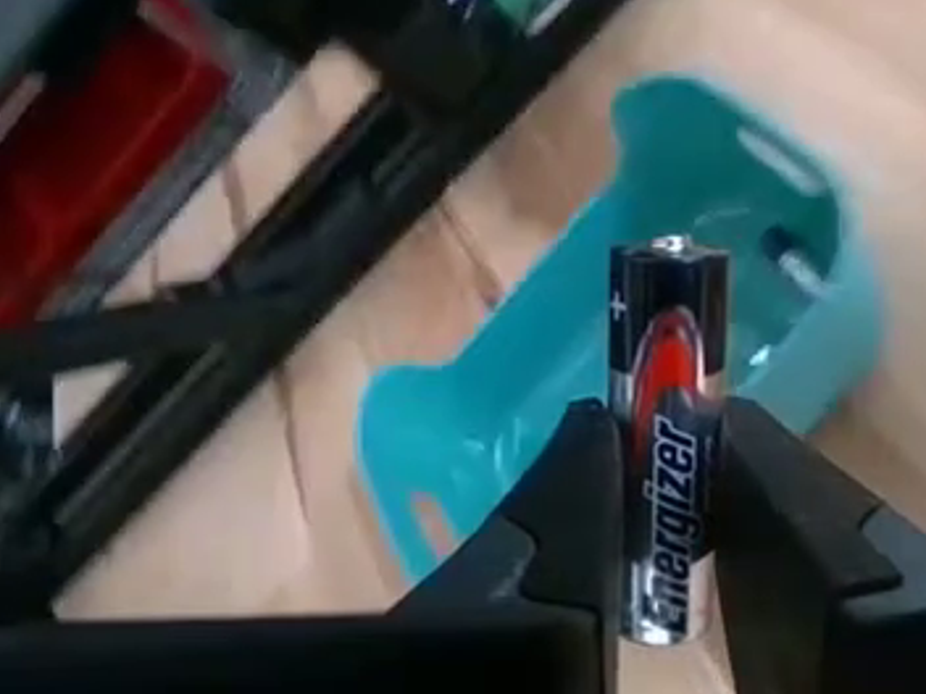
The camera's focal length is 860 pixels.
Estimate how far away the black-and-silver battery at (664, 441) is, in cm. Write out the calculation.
Physical size ≈ 1.1 cm
Edge pixels: (622, 441), (719, 441)
Size in pixels = 719 - 622 = 97 px
Distance from the camera = focal length × physical size / size in pixels = 860 × 1.1 / 97 = 9.8 cm
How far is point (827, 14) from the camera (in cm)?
29.8
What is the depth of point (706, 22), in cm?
33.1
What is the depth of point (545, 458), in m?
0.087
